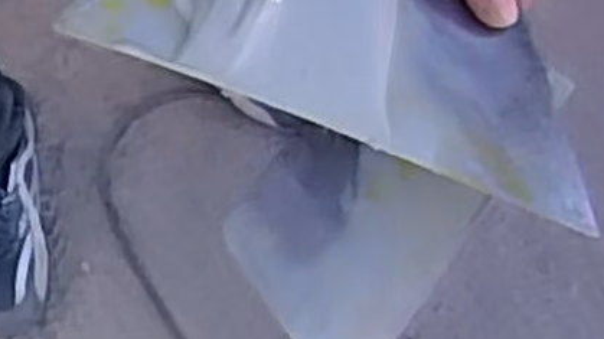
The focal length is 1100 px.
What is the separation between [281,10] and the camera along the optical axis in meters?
0.343

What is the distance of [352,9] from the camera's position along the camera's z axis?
35.7cm

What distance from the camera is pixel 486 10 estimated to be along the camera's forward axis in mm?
384

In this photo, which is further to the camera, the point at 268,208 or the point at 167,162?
the point at 167,162

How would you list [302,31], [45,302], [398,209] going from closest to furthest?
[302,31], [398,209], [45,302]

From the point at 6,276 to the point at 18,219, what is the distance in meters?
0.059

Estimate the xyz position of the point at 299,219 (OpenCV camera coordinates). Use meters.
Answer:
(-0.001, 0.018, 0.395)

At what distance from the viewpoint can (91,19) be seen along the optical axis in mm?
335

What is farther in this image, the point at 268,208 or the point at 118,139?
the point at 118,139

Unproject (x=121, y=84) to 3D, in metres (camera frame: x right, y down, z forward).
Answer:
(-0.209, -0.099, 1.272)

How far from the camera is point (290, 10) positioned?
0.344 m

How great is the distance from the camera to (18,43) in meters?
1.270

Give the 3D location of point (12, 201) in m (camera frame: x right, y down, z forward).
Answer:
(-0.302, 0.033, 1.148)

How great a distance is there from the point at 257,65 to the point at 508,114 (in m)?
0.091

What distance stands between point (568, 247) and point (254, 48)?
3.153 ft

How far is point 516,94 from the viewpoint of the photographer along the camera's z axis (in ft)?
1.245

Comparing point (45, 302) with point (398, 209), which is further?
point (45, 302)

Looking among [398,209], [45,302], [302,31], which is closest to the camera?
[302,31]

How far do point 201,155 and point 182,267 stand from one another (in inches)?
5.19

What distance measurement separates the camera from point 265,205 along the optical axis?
1.310 ft

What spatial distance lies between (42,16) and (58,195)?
216 millimetres

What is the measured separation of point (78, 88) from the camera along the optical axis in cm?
126.4

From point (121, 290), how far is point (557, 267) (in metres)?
0.480
